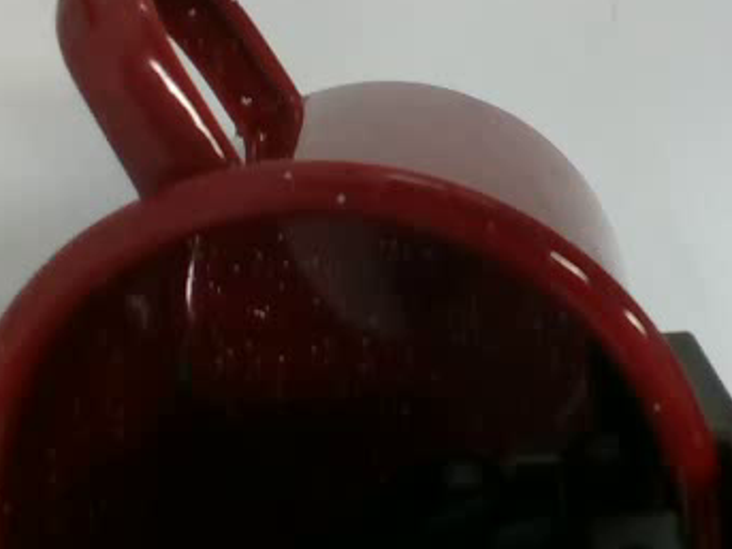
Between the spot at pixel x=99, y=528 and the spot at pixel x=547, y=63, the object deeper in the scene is the spot at pixel x=547, y=63.
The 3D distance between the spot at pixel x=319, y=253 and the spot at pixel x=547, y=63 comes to 14 cm.
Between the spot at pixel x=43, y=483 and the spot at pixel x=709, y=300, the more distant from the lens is the spot at pixel x=709, y=300.
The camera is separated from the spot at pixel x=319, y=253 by 23 cm.
